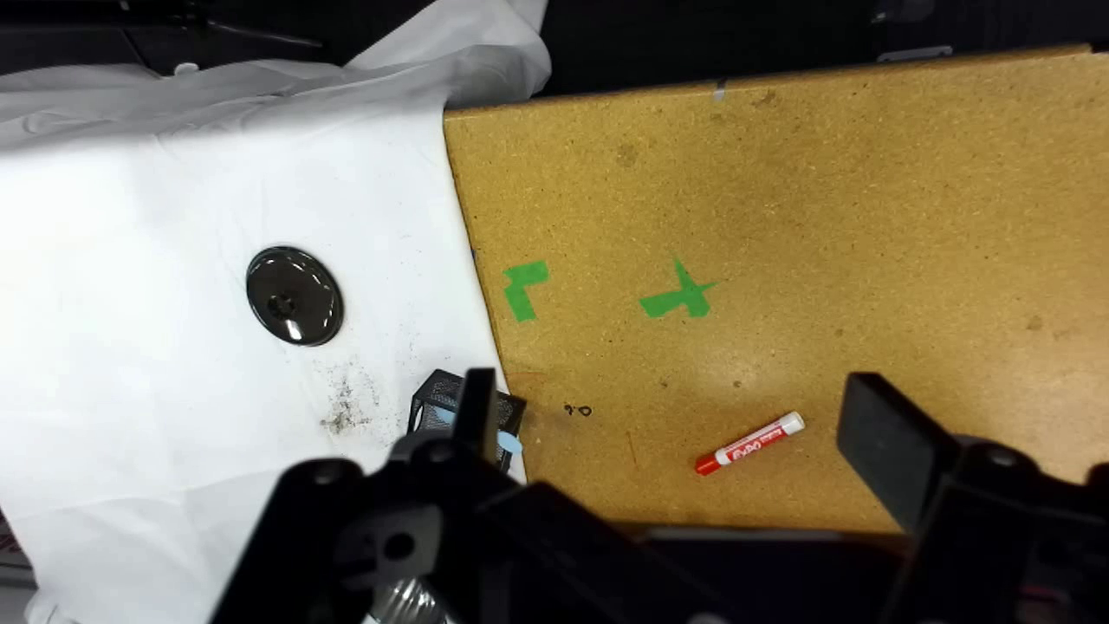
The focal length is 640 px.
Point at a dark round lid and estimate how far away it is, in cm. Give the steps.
Location: (295, 297)
Opposite edges: (254, 257), (333, 336)
Size in the image = √((333 − 254)² + (336 − 257)²) = 112 px
Physical size ≈ 12.2 cm
Distance from the camera = focal length × physical size / size in the image = 640 × 12.2 / 112 = 69.7 cm
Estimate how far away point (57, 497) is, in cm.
100.9
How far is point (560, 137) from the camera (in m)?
0.574
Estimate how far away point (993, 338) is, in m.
0.562
